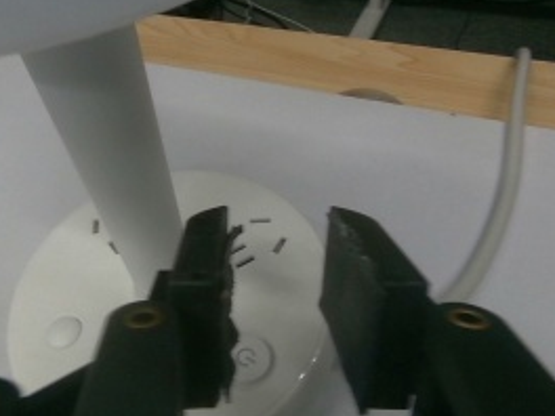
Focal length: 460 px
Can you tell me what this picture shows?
My two dark gripper jaws are above a round white base with a post and buttons, on a white surface with a pale cable to the right.
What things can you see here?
White round base, post, buttons, pale cable, wooden edge, gripper jaws
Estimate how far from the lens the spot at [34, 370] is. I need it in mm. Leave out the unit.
138
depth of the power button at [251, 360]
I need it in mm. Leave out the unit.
139
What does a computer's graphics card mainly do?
It mainly processes and produces the images shown on the screen.
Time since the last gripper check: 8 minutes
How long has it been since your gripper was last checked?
It has been 8 minutes since my gripper was last checked.
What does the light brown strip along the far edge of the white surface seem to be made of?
Wood
